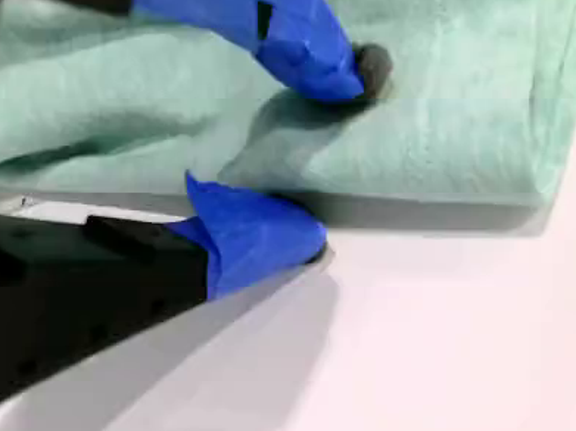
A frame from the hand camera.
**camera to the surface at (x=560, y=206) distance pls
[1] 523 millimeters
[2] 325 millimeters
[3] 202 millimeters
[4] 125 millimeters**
4

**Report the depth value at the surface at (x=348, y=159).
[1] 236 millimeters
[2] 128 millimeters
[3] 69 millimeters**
2

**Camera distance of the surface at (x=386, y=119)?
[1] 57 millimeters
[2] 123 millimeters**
2

